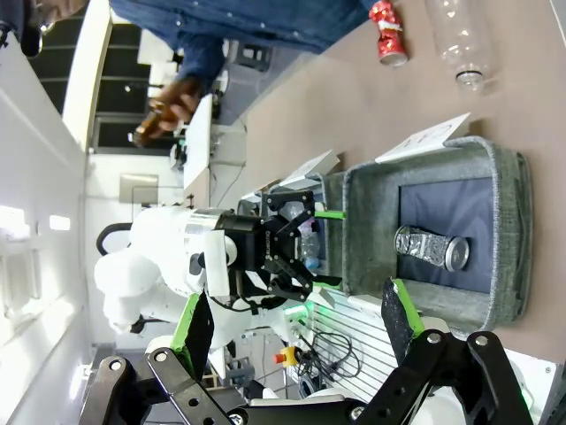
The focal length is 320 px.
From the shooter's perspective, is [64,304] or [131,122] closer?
[64,304]

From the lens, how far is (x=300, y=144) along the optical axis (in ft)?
2.93

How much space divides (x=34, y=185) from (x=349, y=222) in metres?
3.57

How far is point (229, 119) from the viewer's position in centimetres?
481.3

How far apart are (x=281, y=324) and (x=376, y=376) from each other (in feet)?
1.35

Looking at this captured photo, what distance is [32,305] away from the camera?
252.4 cm

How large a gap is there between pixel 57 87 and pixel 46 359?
4533 millimetres

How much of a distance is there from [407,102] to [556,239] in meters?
0.34

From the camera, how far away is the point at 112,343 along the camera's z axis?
5276mm

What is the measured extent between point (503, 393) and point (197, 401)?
90 mm

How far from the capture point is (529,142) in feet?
1.04

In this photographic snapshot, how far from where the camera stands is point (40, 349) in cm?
251.8

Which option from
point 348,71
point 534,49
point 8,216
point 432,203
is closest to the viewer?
point 534,49

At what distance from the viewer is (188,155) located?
9.176 ft

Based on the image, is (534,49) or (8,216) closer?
(534,49)

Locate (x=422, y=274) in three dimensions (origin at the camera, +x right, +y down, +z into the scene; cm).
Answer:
(22.6, 9.0, 48.8)

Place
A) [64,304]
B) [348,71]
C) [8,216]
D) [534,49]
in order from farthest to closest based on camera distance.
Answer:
[64,304], [8,216], [348,71], [534,49]

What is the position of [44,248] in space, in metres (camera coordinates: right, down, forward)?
(-2.797, 0.346, 3.052)

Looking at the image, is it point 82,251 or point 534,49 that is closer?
point 534,49

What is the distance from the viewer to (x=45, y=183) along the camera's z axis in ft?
10.13

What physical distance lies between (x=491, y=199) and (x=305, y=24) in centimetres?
57.1

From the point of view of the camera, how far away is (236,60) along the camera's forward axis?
353.0cm

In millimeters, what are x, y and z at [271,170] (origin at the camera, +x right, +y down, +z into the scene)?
(-41, -163, 1082)
